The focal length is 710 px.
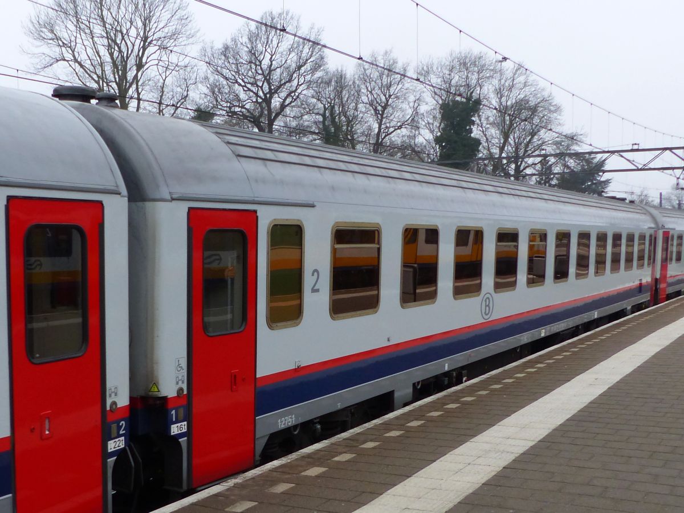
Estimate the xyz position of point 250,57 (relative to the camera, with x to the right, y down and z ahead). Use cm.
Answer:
(-447, -975, 3462)

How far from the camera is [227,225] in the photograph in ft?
17.5

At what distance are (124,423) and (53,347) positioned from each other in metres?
0.78

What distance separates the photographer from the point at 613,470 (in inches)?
217

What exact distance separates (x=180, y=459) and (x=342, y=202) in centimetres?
292

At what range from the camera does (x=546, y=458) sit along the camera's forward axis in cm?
581

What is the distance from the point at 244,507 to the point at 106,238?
1987 mm

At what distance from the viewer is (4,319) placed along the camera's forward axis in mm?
3799

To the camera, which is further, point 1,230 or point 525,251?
point 525,251

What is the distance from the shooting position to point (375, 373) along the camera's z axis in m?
7.45

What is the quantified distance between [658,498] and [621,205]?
14472 mm

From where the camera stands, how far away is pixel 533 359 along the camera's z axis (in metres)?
11.1

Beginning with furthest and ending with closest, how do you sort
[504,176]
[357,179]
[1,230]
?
[504,176]
[357,179]
[1,230]

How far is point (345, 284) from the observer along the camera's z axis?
269 inches

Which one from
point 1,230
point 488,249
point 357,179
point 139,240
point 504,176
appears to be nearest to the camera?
point 1,230

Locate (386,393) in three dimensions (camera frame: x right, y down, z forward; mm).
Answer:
(496, 1516, 7852)

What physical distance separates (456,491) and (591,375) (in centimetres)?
528

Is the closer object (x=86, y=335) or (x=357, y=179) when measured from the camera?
(x=86, y=335)

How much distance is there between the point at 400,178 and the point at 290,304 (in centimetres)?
272

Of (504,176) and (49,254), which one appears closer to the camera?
(49,254)

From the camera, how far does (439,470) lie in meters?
5.57

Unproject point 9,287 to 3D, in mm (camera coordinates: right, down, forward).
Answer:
(-1798, 170, 3830)

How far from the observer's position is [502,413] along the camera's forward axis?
7508 mm
